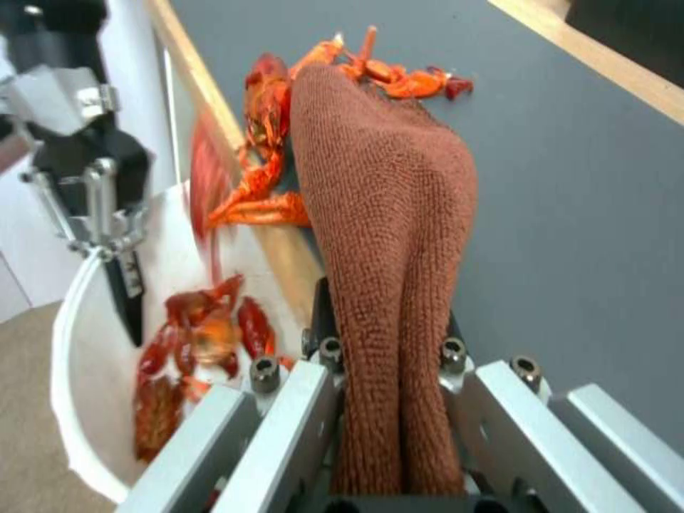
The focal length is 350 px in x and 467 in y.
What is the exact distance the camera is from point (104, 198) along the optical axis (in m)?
0.24

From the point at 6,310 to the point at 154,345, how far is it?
0.92 meters

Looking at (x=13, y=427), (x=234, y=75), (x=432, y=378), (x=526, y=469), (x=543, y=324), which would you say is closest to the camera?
(x=526, y=469)

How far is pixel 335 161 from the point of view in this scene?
119mm

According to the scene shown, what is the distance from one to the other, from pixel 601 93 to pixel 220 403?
417 millimetres

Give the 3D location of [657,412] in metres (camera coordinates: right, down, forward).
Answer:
(0.128, 0.048, 0.142)

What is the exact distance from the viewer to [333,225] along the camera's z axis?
11.2 cm

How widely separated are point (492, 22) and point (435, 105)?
0.22 m

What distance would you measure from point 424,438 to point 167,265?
0.28 m

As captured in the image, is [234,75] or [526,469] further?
[234,75]

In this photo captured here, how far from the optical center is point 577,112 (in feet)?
1.00

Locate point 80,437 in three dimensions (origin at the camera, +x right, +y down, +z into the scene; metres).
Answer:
(-0.171, 0.088, 0.225)

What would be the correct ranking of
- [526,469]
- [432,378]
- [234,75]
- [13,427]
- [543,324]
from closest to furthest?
[526,469] < [432,378] < [543,324] < [234,75] < [13,427]

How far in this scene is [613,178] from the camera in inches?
9.80

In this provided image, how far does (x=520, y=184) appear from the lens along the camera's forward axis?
219mm

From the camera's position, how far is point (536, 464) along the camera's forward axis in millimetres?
63

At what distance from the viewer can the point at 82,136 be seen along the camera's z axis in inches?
9.14

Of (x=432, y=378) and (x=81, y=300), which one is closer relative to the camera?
(x=432, y=378)

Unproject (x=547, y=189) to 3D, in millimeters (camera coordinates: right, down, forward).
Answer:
(130, -33, 222)

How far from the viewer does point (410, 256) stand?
0.355ft

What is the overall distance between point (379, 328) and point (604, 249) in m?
0.17

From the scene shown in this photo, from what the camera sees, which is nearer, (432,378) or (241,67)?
(432,378)

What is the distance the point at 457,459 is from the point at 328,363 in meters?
0.04
